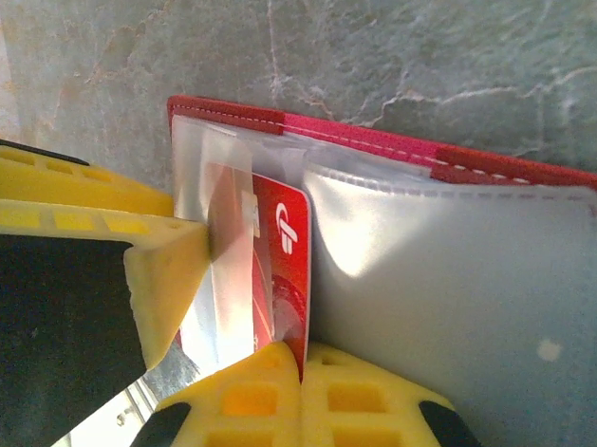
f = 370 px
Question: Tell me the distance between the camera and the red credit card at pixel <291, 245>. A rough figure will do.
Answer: ~8 cm.

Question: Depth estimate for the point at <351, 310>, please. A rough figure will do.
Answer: ~8 cm.

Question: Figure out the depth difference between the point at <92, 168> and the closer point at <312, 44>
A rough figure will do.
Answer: ~5 cm.

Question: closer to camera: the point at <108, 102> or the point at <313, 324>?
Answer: The point at <313, 324>.

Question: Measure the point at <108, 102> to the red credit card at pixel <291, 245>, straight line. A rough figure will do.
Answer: ~16 cm.

